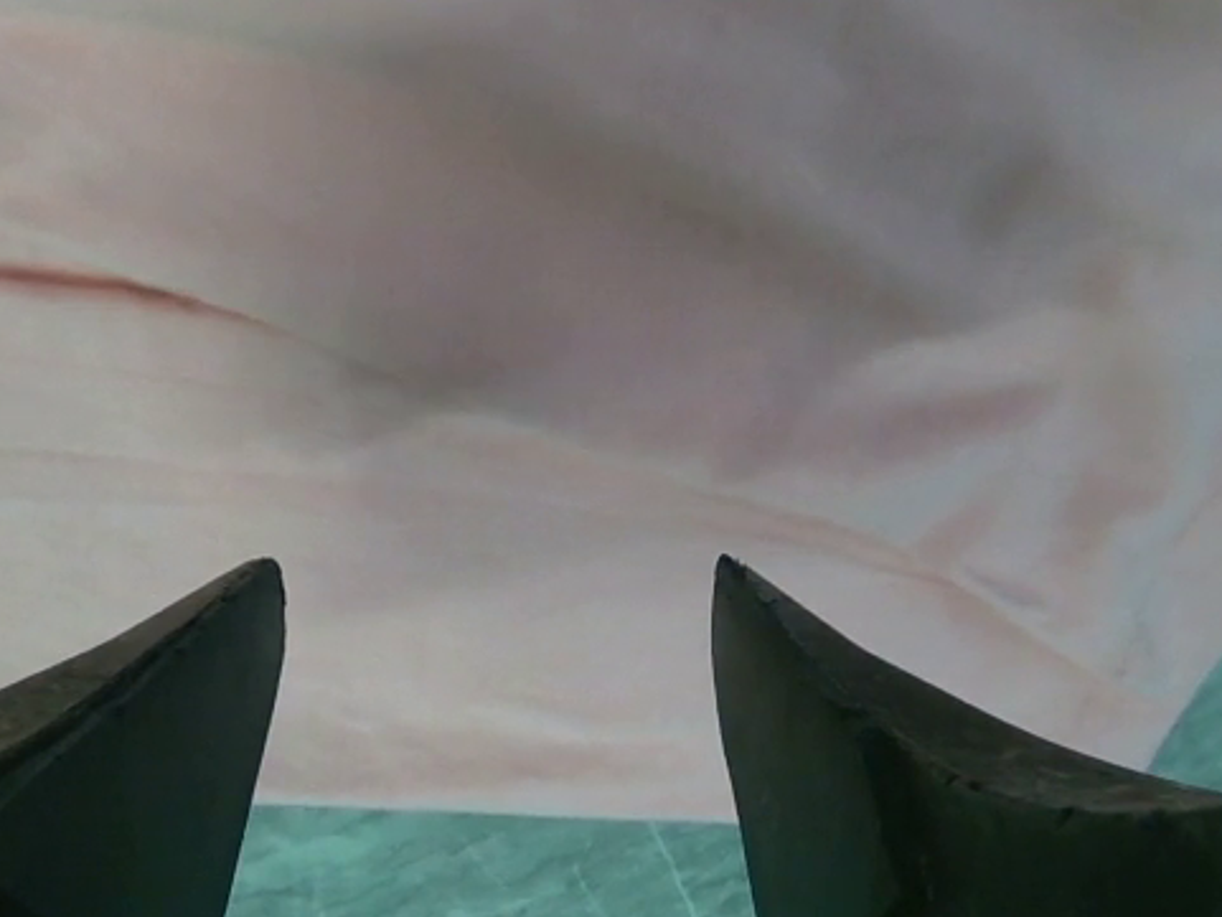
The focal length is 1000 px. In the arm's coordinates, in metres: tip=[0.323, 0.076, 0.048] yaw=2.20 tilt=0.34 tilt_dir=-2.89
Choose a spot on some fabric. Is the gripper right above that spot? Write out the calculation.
Fabric: at (483, 242)
Going straight down, the gripper lands at: (474, 455)
Offset right in the image ≈ 0.002 m
Offset up in the image ≈ 0.040 m
Image right, in the arm's axes = (cos(yaw), sin(yaw)) = (cos(2.20), sin(2.20)) = (-0.589, 0.808)
Image up, in the arm's axes = (-sin(yaw), cos(yaw)) = (-0.808, -0.589)
Move = offset right * image right + offset up * image up = 0.002 * (-0.589, 0.808) + 0.040 * (-0.808, -0.589) = (-0.033, -0.022) m
New position = tip + move = (0.323, 0.076) + (-0.033, -0.022) = (0.290, 0.054) m
Distance to move = sqrt((-0.033)^2 + (-0.022)^2) = 0.040 m
Lined up (within 0.02 m)? 0.040 >= 0.02, so no
